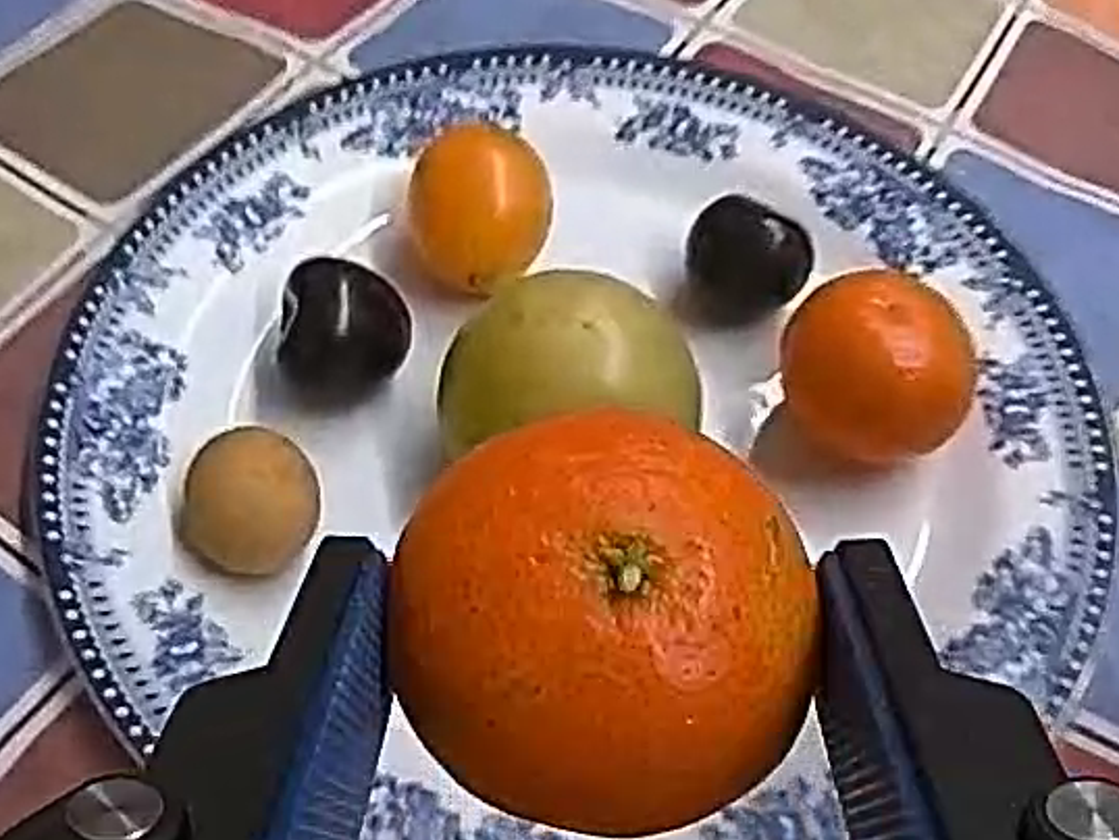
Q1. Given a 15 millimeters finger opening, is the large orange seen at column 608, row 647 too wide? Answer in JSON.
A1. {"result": true}

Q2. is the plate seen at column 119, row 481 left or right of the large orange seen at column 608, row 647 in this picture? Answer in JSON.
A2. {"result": "left"}

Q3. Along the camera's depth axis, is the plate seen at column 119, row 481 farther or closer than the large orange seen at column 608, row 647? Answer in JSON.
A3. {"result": "farther"}

